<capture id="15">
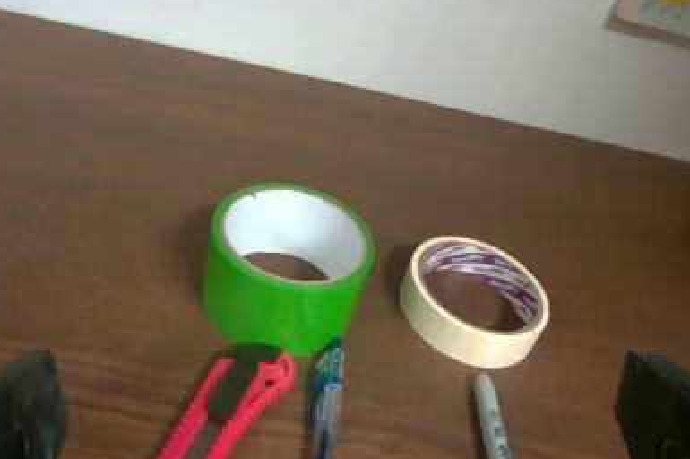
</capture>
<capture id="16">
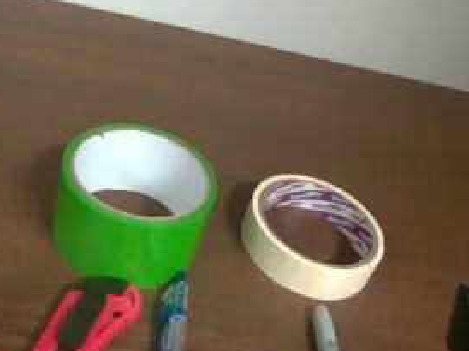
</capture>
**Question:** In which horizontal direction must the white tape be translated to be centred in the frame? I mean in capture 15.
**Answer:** left

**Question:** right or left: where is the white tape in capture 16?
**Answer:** right

